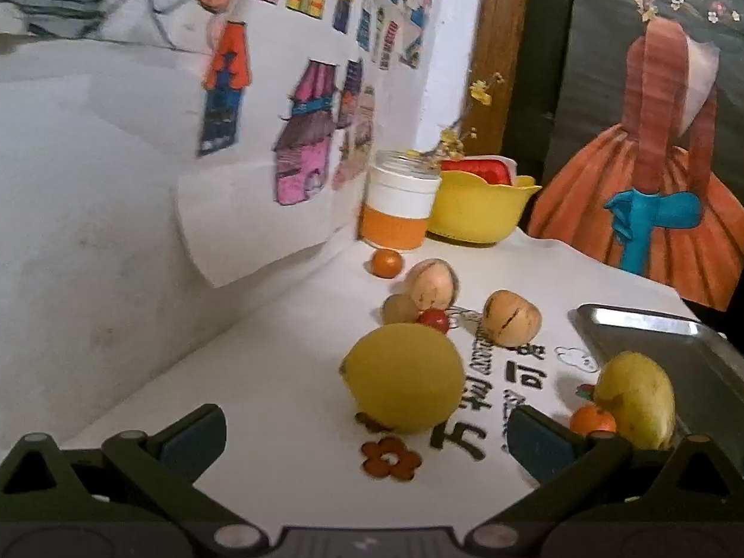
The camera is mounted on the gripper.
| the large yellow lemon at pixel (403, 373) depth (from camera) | 21.2 centimeters. |
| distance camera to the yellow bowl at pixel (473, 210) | 54.5 centimeters. |
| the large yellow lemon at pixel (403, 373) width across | 5.7 centimeters. |
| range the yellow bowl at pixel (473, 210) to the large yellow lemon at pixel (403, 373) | 38.4 centimeters. |
